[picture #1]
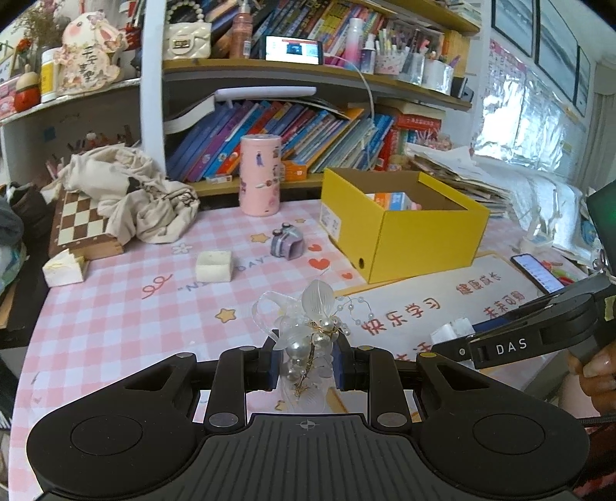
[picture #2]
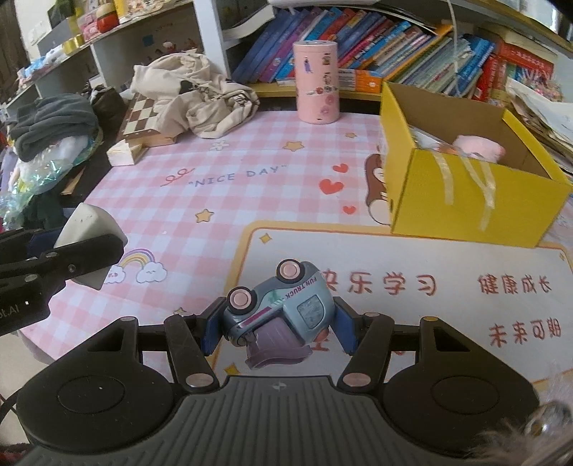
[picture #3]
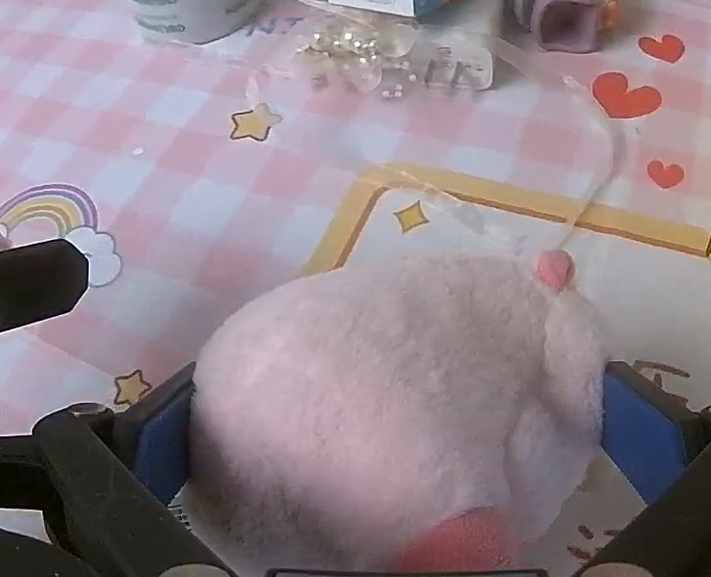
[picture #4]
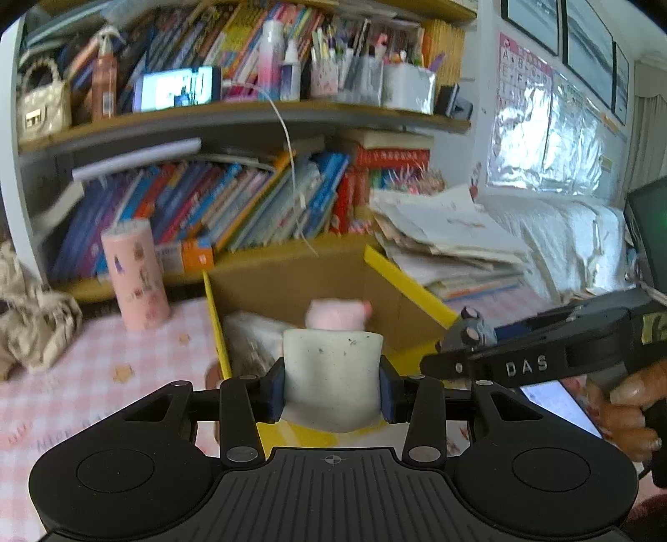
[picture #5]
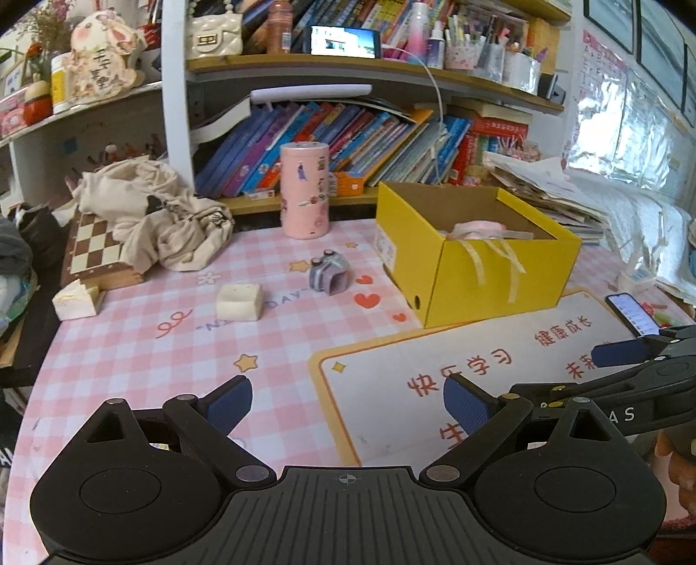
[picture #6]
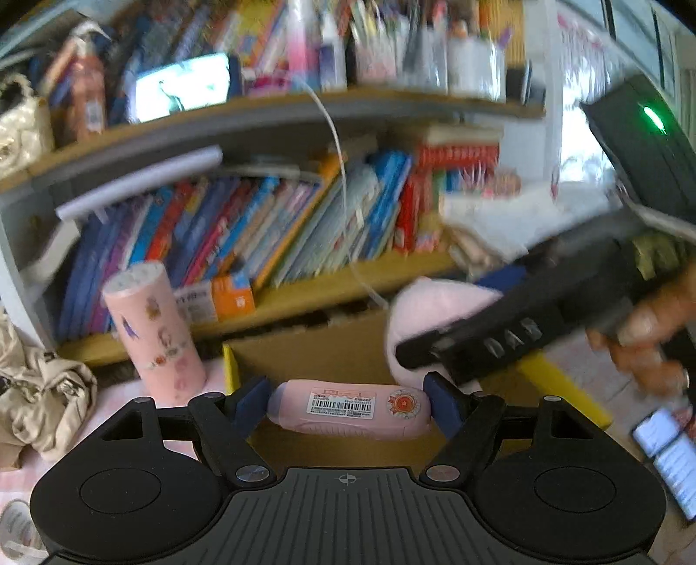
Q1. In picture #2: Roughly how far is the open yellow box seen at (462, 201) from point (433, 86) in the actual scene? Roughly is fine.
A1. around 0.46 m

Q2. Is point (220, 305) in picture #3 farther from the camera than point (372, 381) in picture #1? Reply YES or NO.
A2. YES

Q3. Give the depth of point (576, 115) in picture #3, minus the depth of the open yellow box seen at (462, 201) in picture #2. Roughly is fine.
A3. 0.08 m

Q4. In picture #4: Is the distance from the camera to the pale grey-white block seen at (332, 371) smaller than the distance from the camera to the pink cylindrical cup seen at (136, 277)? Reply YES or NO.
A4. YES

